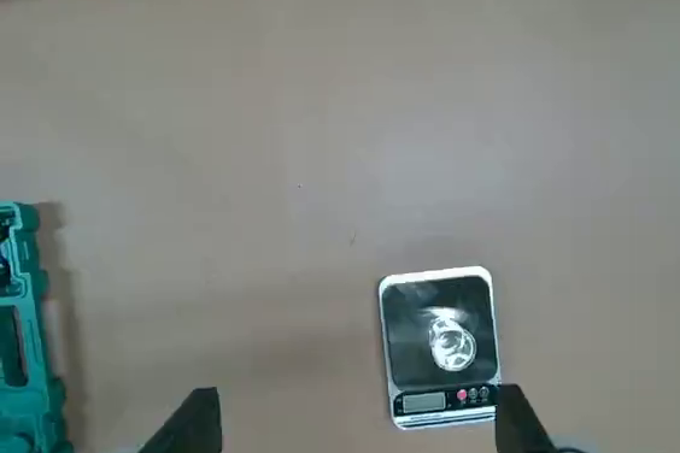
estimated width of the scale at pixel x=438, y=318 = 14.2cm
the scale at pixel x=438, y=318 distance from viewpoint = 59.1cm
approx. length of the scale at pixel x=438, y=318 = 20.1cm
